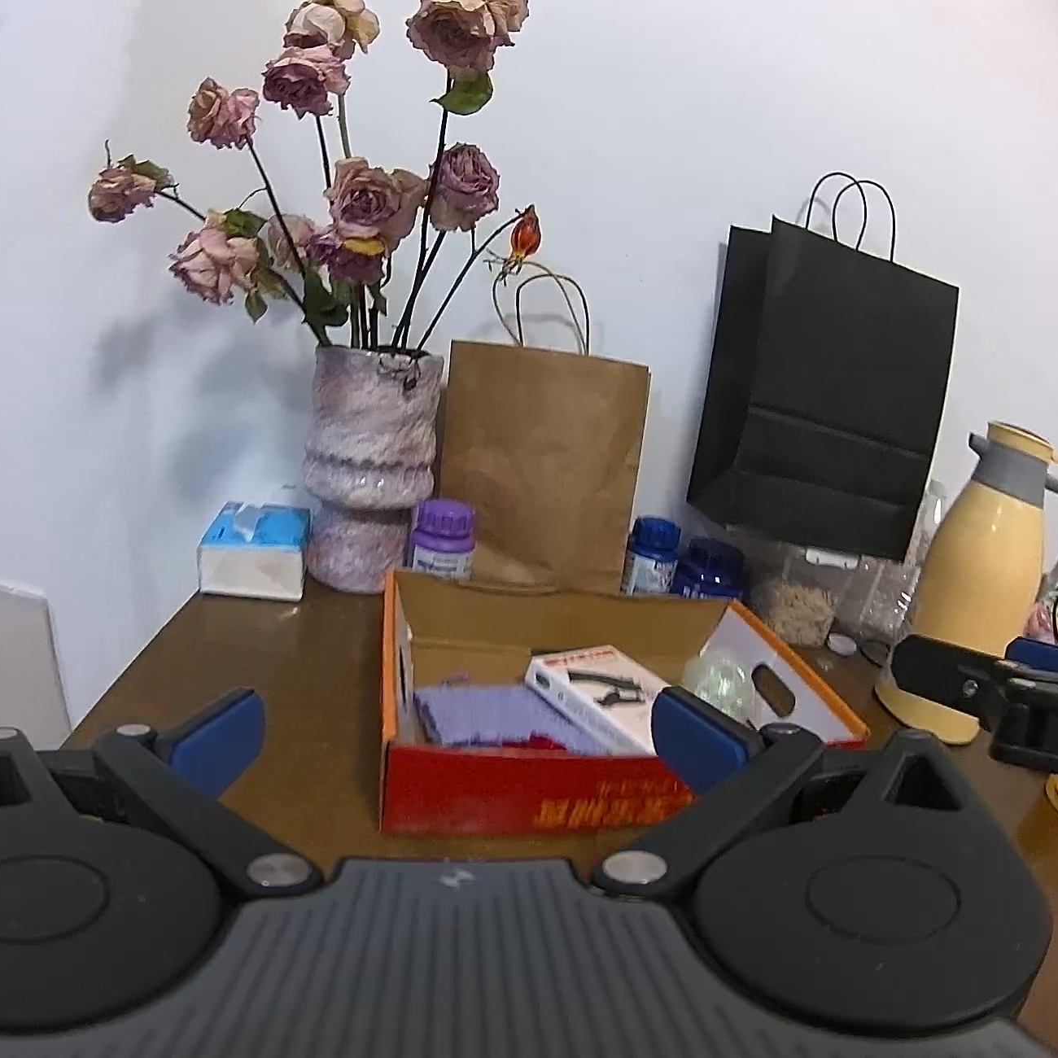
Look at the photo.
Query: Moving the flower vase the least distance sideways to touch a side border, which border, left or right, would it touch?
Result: left
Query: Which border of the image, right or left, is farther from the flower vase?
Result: right
